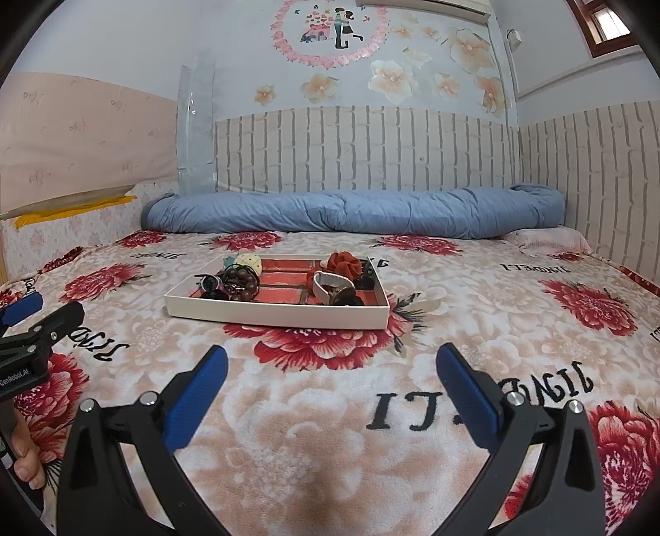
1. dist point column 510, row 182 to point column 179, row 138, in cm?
202.1 centimeters
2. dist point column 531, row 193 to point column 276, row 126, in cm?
133.7 centimeters
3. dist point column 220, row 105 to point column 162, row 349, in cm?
152.4 centimeters
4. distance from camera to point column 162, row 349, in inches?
10.4 inches
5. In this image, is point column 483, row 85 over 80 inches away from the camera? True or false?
false
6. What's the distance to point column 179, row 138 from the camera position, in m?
1.208 meters
